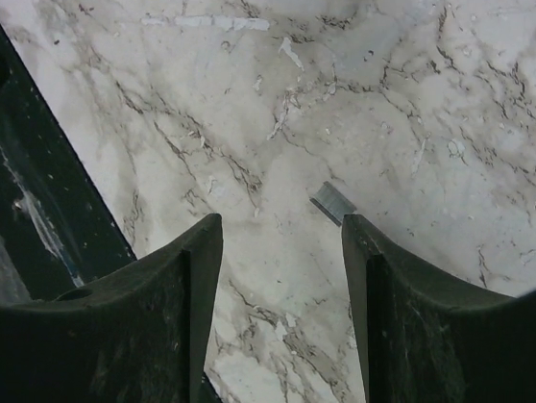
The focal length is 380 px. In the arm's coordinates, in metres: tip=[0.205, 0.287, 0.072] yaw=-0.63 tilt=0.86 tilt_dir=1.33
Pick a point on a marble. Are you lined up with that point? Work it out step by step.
Marble: pixel (215, 76)
Going straight down, the gripper lands at: (329, 197)
Offset right in the picture ≈ -0.070 m
Offset up in the picture ≈ 0.067 m
Picture right, in the arm's axes = (cos(yaw), sin(yaw)) = (cos(-0.63), sin(-0.63)) = (0.808, -0.589)
Picture up, in the arm's axes = (-sin(yaw), cos(yaw)) = (0.589, 0.808)
Move = offset right × picture right + offset up × picture up = -0.070 × (0.808, -0.589) + 0.067 × (0.589, 0.808) = (-0.017, 0.095) m
Target = tip + move = (0.205, 0.287) + (-0.017, 0.095) = (0.188, 0.382) m
Length of the move = √((-0.017)² + 0.095²) = 0.097 m
Lined up (within 0.02 m)? 0.097 ≥ 0.02, so no
